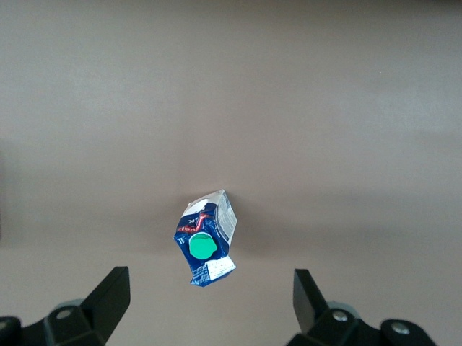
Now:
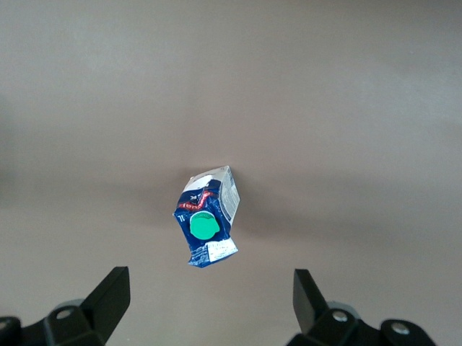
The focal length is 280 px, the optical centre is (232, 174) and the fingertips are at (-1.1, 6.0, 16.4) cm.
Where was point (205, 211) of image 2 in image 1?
[202, 232]
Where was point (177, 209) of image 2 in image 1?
[177, 232]
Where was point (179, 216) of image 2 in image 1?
[178, 239]
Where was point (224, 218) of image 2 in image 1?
[221, 237]
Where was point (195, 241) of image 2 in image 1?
[195, 261]
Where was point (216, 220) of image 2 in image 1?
[213, 239]
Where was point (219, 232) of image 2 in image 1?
[216, 251]
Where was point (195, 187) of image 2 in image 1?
[193, 212]
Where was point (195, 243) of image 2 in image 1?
[196, 263]
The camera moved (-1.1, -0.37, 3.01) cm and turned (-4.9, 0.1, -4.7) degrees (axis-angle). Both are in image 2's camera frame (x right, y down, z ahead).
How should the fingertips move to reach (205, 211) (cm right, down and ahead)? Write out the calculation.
In image 1: (202, 232)
Lens distortion: small
Without the rotation = (202, 232) rotated by (4.9, -0.1, 4.7) degrees = (198, 205)
Disparity in x = 198 - 205 = -7 px, too small to triangulate
Depth by eye ≈ 32.9 cm
Right of the camera = (x - centre x) · depth / focal length = (205 - 232) · 32.9 / 280 = -3.2 cm
Down from the camera = (y - centre y) · depth / focal length = (211 - 174) · 32.9 / 280 = 4.3 cm
Offset = (right, down, depth) - fingertips = (-3.2, 4.3, 32.9) - (-1.1, 6.0, 16.4) = (-2.1, -1.7, 16.5) cm
If I closed now, would that point be between the fingertips? no
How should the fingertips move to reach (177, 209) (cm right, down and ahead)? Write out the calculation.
In image 1: (177, 232)
Lens distortion: small
Without the rotation = (177, 232) rotated by (4.9, -0.1, 4.7) degrees = (174, 203)
Disparity in y = 203 - 209 = -6 px, too small to triangulate
Depth by eye ≈ 33.8 cm
Right of the camera = (x - centre x) · depth / focal length = (177 - 232) · 33.8 / 280 = -6.6 cm
Down from the camera = (y - centre y) · depth / focal length = (209 - 174) · 33.8 / 280 = 4.2 cm
Offset = (right, down, depth) - fingertips = (-6.6, 4.2, 33.8) - (-1.1, 6.0, 16.4) = (-5.5, -1.8, 17.4) cm
If I closed now, would that point be between the fingertips? no
